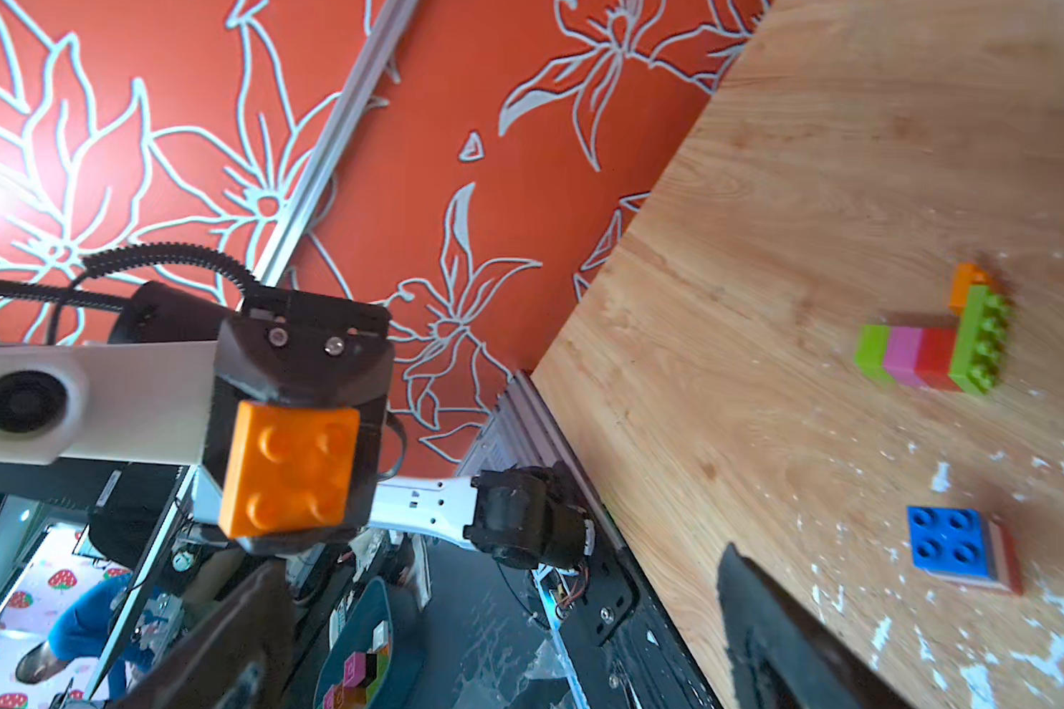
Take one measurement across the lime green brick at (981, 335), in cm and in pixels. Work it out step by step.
Real size ≈ 6.5 cm
Edge pixels: (970, 392), (991, 291)
Size in pixels = √((991 − 970)² + (392 − 291)²) = 103 px
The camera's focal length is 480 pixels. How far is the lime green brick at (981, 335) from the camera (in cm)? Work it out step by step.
Distance = focal length × real size ÷ size in pixels = 480 × 6.5 ÷ 103 = 30.3 cm
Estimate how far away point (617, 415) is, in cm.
60.2
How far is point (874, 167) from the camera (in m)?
0.458
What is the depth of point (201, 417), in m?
0.191
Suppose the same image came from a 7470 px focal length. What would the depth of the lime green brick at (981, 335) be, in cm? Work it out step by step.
Distance = focal length × real size ÷ size in pixels = 7470 × 6.5 ÷ 103 = 471.4 cm
